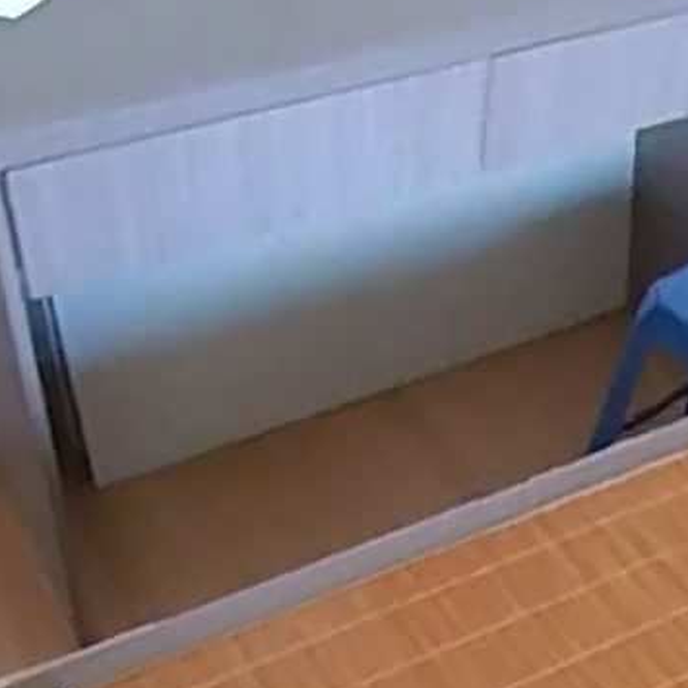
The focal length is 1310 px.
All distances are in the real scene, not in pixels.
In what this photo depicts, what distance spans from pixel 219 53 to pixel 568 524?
90.7cm

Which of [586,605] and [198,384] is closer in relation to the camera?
[586,605]

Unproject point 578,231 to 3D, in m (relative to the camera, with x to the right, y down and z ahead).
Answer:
(0.405, -0.194, 2.253)

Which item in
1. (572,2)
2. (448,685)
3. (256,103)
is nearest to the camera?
(448,685)

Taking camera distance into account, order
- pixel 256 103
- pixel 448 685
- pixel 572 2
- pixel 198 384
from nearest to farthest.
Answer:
pixel 448 685 < pixel 256 103 < pixel 572 2 < pixel 198 384

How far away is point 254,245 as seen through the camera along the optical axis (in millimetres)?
1615

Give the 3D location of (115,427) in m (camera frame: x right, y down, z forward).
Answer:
(-0.364, 0.134, 2.111)

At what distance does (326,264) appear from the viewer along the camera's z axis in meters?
1.72

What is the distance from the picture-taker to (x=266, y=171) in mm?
1547

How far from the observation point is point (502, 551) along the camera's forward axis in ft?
3.92

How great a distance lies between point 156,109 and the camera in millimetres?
1433

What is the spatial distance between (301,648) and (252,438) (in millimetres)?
1109

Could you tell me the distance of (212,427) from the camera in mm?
2180

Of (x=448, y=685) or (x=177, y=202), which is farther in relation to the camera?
(x=177, y=202)

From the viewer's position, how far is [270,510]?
2.25 m

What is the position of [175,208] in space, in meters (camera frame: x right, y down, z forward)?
(-0.191, -0.153, 1.523)

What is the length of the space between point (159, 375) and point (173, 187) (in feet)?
2.01

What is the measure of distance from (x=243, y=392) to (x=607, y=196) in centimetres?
70.0

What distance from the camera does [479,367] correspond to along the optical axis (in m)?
2.21

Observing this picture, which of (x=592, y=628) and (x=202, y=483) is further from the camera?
(x=202, y=483)

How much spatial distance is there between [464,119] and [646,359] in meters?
0.47

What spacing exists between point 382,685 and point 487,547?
17.9 centimetres

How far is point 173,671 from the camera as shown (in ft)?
3.58
